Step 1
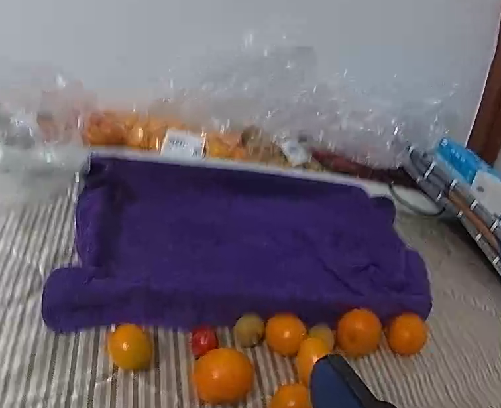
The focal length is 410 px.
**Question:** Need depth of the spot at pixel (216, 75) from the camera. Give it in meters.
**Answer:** 0.593 meters

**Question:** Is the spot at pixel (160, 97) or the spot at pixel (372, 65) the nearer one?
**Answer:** The spot at pixel (160, 97)

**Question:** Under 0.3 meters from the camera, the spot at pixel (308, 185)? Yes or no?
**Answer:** No

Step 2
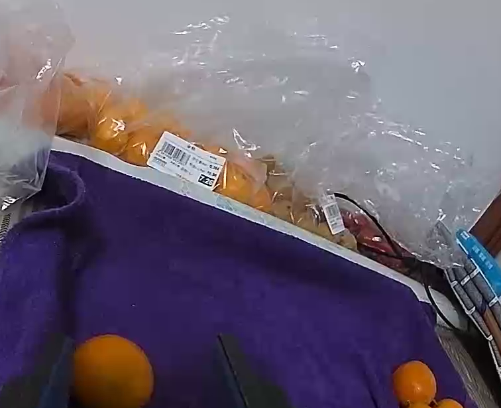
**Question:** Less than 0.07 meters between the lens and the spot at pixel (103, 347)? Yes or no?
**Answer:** No

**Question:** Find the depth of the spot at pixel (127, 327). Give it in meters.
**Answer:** 0.190 meters

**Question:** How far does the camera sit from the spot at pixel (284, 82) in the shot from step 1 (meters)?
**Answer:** 0.613 meters

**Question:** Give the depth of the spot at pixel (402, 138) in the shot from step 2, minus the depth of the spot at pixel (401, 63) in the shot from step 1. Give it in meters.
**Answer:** -0.221 meters

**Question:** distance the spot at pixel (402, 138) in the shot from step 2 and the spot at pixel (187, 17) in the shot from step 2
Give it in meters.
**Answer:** 0.273 meters

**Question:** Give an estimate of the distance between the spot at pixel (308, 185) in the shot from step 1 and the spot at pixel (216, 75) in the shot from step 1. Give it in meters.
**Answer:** 0.219 meters

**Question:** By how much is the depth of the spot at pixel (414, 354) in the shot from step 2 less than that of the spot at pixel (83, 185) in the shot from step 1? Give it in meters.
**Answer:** 0.055 meters

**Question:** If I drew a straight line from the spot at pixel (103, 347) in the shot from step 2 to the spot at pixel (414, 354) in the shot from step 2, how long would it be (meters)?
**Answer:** 0.287 meters

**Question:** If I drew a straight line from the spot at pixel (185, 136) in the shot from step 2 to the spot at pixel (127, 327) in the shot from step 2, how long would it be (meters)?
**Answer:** 0.196 meters

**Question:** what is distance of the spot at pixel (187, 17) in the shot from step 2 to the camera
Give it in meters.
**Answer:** 0.356 meters

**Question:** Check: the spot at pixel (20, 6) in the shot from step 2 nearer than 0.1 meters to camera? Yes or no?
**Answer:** No

